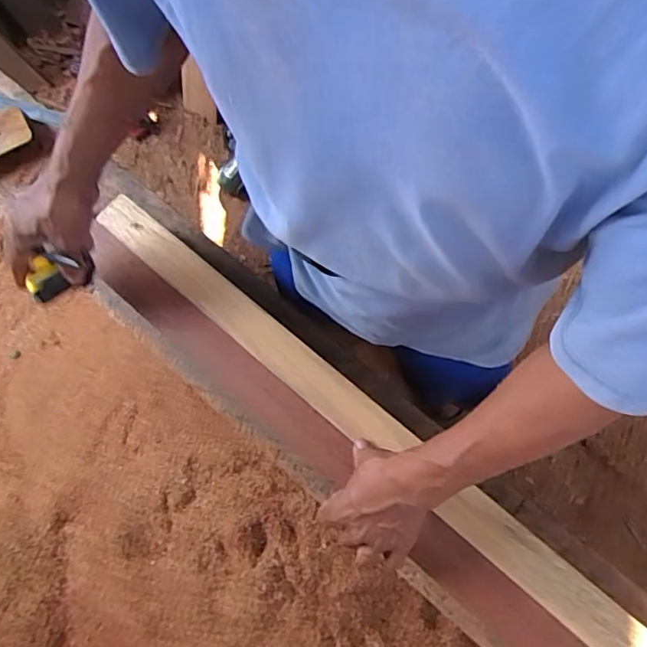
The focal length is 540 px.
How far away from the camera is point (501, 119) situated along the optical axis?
224mm

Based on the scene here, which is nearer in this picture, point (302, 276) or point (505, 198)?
point (505, 198)

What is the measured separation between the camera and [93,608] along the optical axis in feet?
2.662

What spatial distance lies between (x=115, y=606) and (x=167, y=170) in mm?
1072

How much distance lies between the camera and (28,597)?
0.810 meters

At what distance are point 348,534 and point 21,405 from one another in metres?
0.746

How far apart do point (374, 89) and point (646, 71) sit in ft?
0.387

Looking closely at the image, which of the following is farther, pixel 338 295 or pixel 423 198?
pixel 338 295

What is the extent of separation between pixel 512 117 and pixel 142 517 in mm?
770

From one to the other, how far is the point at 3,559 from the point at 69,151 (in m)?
0.643

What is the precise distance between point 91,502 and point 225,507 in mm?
245

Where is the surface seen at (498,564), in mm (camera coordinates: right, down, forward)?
(187, 256, 563)

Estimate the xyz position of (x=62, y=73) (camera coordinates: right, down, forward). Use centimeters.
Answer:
(-76.8, -73.9, 162.3)

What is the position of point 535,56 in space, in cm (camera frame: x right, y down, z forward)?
(7.8, -9.9, 19.2)

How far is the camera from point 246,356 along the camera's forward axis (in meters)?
0.673

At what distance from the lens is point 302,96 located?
29.1cm

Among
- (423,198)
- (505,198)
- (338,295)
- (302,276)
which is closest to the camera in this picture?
(505,198)

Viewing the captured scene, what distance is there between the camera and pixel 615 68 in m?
0.180

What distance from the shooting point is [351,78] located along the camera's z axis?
0.836 feet

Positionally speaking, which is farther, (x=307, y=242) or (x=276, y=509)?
(x=276, y=509)

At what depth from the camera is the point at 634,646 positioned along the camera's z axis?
0.524 metres

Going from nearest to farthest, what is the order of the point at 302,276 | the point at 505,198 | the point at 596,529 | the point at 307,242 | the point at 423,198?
1. the point at 505,198
2. the point at 423,198
3. the point at 307,242
4. the point at 302,276
5. the point at 596,529

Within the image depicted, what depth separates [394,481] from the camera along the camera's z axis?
1.585ft
